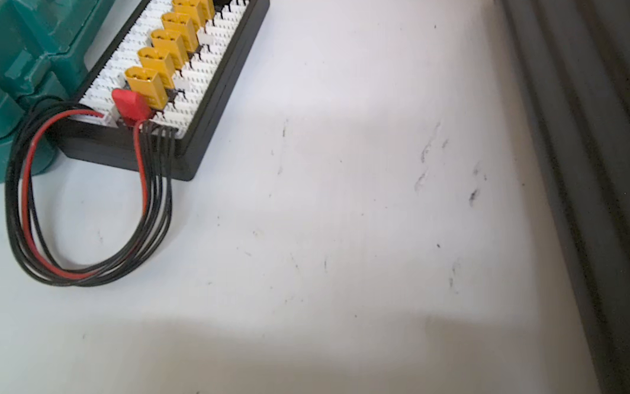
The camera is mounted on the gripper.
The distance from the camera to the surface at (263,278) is 16.0 centimeters.
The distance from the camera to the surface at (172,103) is 19.3 centimeters.
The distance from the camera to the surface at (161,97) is 19.4 centimeters.
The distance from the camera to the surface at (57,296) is 15.6 centimeters.
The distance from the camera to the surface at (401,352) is 14.6 centimeters.
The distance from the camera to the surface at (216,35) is 22.0 centimeters.
